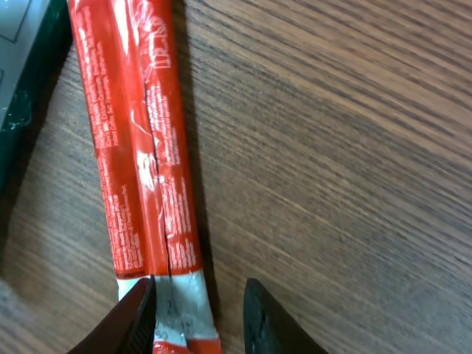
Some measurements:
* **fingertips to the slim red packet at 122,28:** Left: 2.3 centimetres, then up: 7.2 centimetres, then forward: 3.3 centimetres
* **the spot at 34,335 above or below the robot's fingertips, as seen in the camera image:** Below
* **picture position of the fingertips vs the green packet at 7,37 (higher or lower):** Lower
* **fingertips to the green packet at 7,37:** Left: 5.9 centimetres, then up: 6.9 centimetres, then forward: 3.4 centimetres
